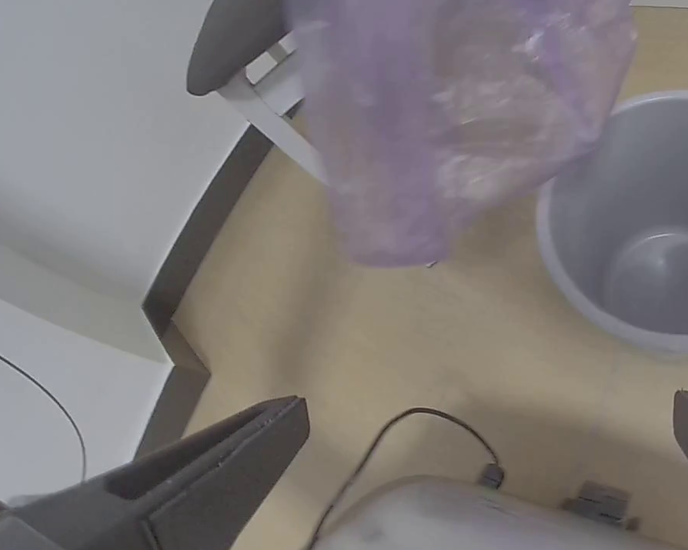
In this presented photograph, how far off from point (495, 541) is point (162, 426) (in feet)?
2.719

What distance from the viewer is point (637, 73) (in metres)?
0.499

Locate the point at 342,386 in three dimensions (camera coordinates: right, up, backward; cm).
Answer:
(-0.7, -18.3, -67.7)

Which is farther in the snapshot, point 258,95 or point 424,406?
point 424,406

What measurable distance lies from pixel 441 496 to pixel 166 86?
3.318 feet

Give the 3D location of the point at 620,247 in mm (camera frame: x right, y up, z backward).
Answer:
(339, 25, -415)

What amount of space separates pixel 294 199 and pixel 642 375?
809mm

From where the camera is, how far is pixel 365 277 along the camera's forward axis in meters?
0.730

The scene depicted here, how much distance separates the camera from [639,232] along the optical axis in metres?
0.400

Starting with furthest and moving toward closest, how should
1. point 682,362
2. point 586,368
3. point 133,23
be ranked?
point 133,23 → point 586,368 → point 682,362

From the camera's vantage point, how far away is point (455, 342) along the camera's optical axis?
0.567 meters

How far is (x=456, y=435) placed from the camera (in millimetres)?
519

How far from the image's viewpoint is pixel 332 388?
69.0 centimetres

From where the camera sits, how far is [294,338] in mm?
793

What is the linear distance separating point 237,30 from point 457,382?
49.6cm

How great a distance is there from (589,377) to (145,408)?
84.5 cm

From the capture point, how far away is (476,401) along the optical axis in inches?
20.32

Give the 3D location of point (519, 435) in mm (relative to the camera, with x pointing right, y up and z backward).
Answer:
(207, -211, -463)

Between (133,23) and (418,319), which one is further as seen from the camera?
(133,23)

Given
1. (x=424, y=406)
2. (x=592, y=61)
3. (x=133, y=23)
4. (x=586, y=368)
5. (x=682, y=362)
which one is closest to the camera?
(x=592, y=61)

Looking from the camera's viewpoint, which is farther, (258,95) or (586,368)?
(586,368)

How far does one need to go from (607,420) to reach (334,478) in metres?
0.420

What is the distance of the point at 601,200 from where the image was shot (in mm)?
348
